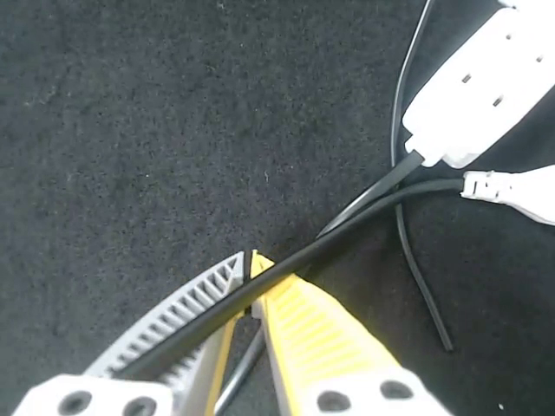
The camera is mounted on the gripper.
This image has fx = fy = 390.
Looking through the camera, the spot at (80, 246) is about 149 millimeters away.
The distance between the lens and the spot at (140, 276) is 144 millimeters.
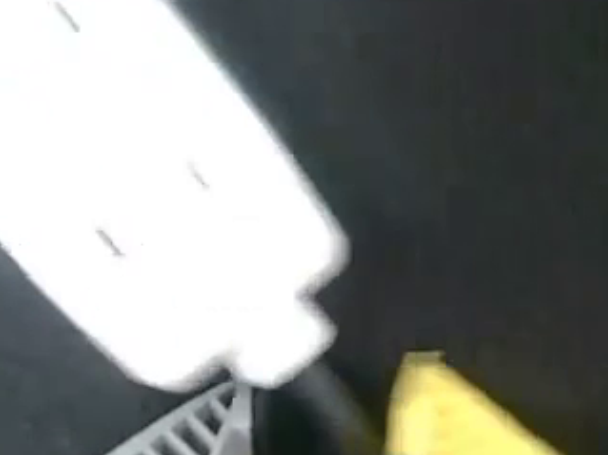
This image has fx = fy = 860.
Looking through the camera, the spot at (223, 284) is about 89 millimeters away.
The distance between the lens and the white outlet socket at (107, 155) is 85 millimeters.
